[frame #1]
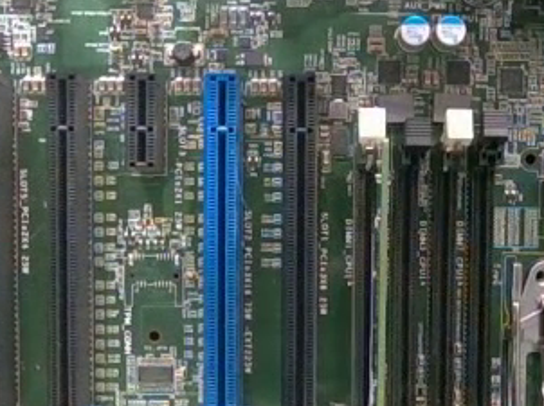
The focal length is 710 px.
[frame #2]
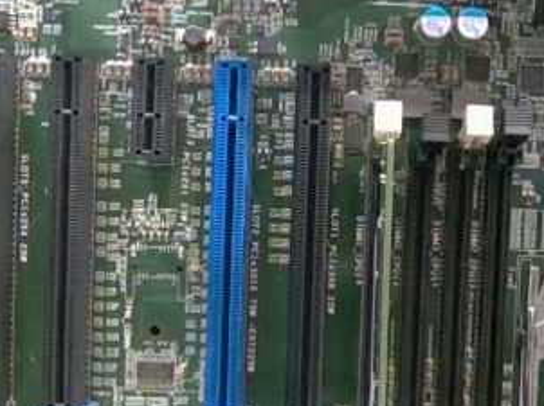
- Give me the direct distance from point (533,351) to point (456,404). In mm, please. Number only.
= 25
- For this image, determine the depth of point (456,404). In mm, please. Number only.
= 181
